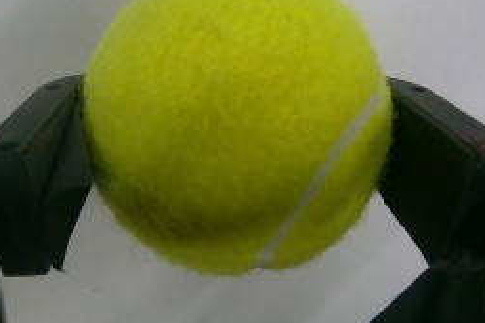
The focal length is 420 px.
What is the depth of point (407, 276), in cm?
20.3
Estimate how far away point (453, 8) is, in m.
0.18
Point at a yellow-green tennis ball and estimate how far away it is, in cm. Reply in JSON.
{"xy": [239, 113], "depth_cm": 6.1}
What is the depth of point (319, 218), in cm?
6.5
